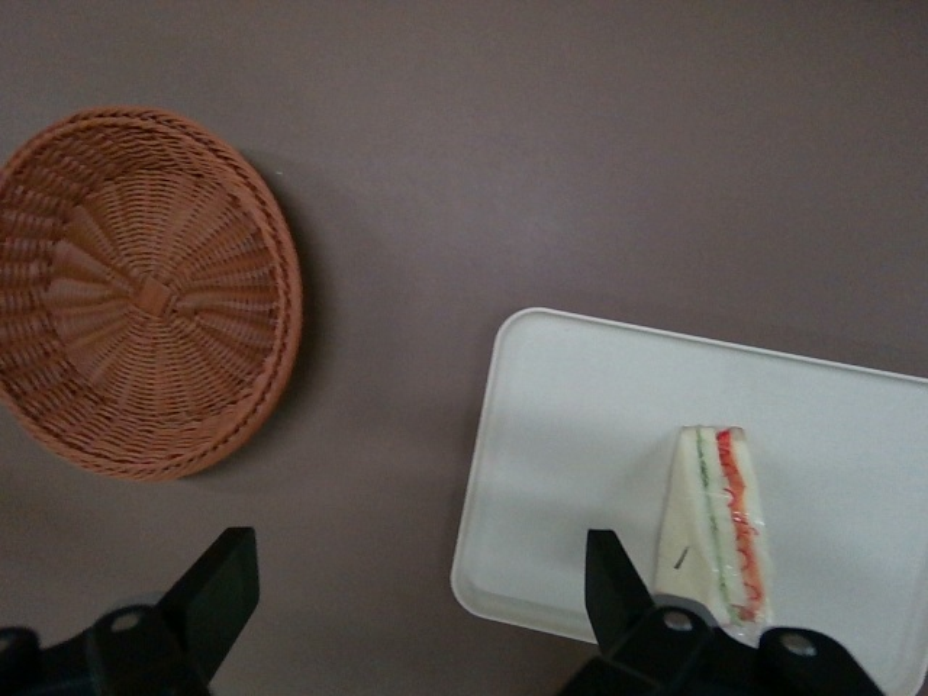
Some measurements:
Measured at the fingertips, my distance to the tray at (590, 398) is 31.4 cm.
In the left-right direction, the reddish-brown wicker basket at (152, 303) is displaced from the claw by 25.8 cm to the left.
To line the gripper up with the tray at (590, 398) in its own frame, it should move 11.3 cm to the right and 3.1 cm down.
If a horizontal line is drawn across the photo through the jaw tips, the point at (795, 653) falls below it.
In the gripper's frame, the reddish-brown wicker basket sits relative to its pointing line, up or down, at 4.3 cm up.
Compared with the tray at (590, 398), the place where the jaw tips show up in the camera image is lower.
